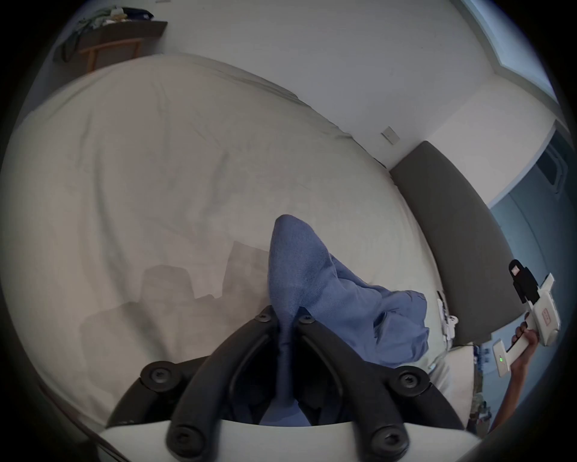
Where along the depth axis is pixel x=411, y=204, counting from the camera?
1.077 metres
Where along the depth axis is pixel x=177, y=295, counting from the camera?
0.136 metres
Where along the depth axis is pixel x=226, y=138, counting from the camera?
0.296 metres
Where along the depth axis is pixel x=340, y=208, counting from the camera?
0.393 metres
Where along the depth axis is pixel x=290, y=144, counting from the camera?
0.435 metres
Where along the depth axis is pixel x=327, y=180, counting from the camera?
0.438 metres
